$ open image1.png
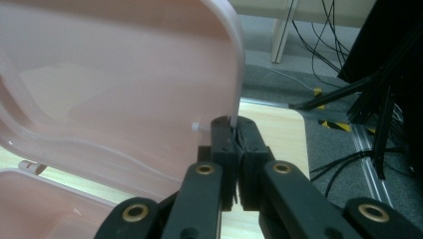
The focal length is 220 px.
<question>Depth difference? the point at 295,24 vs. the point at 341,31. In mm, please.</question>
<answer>Measured from the camera, the point at 295,24 sits behind the point at 341,31 by 474 mm.</answer>
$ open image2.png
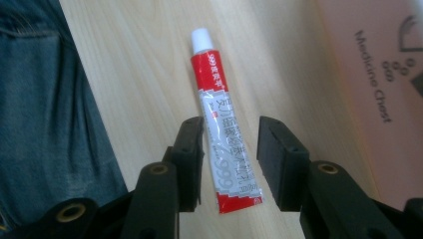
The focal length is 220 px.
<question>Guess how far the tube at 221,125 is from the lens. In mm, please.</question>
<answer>The tube at 221,125 has a depth from the camera of 149 mm.</answer>
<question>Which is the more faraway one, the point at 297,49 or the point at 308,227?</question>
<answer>Out of the point at 297,49 and the point at 308,227, the one further from the camera is the point at 297,49.</answer>
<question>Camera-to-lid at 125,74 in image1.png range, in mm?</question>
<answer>The camera depth at the lid at 125,74 in image1.png is 171 mm.</answer>
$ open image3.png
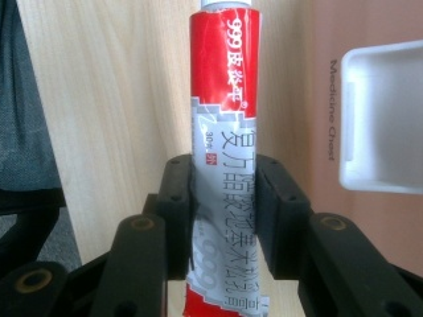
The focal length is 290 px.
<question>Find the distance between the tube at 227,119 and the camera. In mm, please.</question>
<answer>The tube at 227,119 sits 72 mm from the camera.</answer>
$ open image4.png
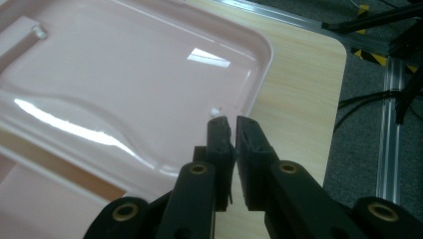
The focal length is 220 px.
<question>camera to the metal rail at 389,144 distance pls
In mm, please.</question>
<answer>The camera sees the metal rail at 389,144 at a depth of 895 mm.</answer>
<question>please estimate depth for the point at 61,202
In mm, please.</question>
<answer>The depth of the point at 61,202 is 232 mm.</answer>
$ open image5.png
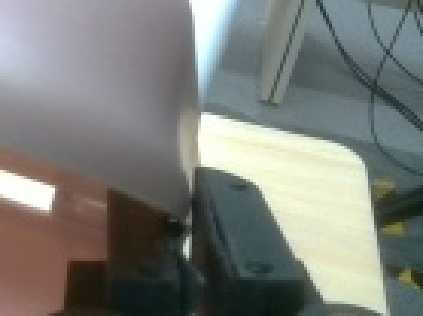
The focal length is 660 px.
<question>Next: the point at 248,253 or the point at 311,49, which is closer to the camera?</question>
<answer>Comparing the point at 248,253 with the point at 311,49, the nearer to the camera is the point at 248,253.</answer>
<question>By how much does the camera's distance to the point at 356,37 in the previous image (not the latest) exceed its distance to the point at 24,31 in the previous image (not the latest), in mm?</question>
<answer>Seen from the camera, the point at 356,37 in the previous image (not the latest) lies further off than the point at 24,31 in the previous image (not the latest) by about 842 mm.</answer>
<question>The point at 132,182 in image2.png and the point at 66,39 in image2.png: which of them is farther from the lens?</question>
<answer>Of the point at 132,182 in image2.png and the point at 66,39 in image2.png, the one with the larger depth is the point at 66,39 in image2.png.</answer>
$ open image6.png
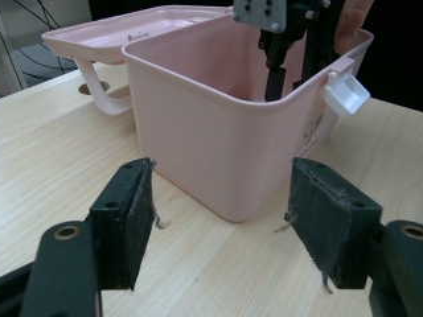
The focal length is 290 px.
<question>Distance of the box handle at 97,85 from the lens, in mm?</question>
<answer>The image puts the box handle at 97,85 at a depth of 320 mm.</answer>
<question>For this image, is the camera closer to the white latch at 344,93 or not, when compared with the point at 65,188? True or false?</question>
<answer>True.</answer>
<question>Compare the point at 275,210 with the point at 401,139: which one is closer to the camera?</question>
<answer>Comparing the point at 275,210 with the point at 401,139, the nearer to the camera is the point at 275,210.</answer>
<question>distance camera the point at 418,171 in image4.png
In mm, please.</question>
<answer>The point at 418,171 in image4.png appears at a camera distance of 866 mm.</answer>
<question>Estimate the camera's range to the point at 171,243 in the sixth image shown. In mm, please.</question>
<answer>The point at 171,243 in the sixth image shown appears at a camera distance of 245 mm.</answer>
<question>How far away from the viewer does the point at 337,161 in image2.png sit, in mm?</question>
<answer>The point at 337,161 in image2.png is at a depth of 158 mm.</answer>
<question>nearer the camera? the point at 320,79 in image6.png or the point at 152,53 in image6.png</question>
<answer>Of the point at 320,79 in image6.png and the point at 152,53 in image6.png, the one in front from the camera's view is the point at 320,79 in image6.png.</answer>
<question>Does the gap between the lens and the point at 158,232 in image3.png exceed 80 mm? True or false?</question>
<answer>False.</answer>
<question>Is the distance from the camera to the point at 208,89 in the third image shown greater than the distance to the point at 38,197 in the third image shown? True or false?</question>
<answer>False.</answer>
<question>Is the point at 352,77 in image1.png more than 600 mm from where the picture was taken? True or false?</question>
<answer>True.</answer>
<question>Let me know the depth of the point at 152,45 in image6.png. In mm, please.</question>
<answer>Along the camera's viewing axis, the point at 152,45 in image6.png is 271 mm out.</answer>
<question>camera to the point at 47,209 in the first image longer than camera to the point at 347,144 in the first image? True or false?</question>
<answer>False.</answer>
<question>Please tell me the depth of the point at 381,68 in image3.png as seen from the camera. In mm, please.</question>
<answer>The camera depth at the point at 381,68 in image3.png is 92 mm.</answer>
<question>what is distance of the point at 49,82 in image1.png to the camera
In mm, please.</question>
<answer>As far as I can tell, the point at 49,82 in image1.png is 189 mm from the camera.</answer>
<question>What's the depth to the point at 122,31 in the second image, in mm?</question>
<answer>The camera is separated from the point at 122,31 in the second image by 162 mm.</answer>
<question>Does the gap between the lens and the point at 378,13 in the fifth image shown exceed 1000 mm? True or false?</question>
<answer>True.</answer>
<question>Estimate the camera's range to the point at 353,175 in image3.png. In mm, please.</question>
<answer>In camera coordinates, the point at 353,175 in image3.png has a depth of 101 mm.</answer>
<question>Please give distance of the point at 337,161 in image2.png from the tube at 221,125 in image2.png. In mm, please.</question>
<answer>The distance of the point at 337,161 in image2.png from the tube at 221,125 in image2.png is about 90 mm.</answer>
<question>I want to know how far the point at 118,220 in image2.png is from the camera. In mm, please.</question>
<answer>The point at 118,220 in image2.png lies at roughly 61 mm from the camera.</answer>
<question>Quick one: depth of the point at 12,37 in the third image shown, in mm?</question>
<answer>Relative to the camera, the point at 12,37 in the third image shown sits at a depth of 229 mm.</answer>
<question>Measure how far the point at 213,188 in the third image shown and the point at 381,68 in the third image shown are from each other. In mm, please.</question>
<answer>The Euclidean distance from the point at 213,188 in the third image shown to the point at 381,68 in the third image shown measures 65 mm.</answer>
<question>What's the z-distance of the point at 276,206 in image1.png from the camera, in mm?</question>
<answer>The depth of the point at 276,206 in image1.png is 61 mm.</answer>
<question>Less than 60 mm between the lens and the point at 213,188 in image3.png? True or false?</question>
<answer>False.</answer>
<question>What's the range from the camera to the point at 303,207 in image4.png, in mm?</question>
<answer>Seen from the camera, the point at 303,207 in image4.png lies at a depth of 53 mm.</answer>
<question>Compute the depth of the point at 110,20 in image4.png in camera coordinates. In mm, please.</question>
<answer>The distance between the lens and the point at 110,20 in image4.png is 213 mm.</answer>
